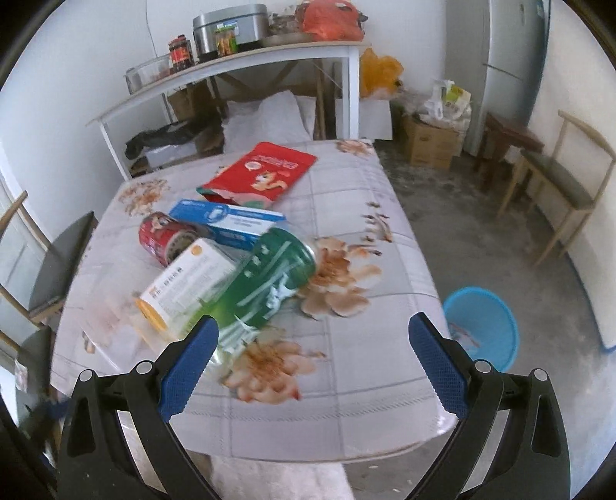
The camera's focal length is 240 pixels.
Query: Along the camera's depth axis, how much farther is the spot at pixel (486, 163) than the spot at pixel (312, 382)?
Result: 41.5in.
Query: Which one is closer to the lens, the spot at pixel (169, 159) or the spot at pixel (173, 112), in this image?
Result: The spot at pixel (169, 159).
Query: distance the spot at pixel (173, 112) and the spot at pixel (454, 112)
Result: 75.1in.
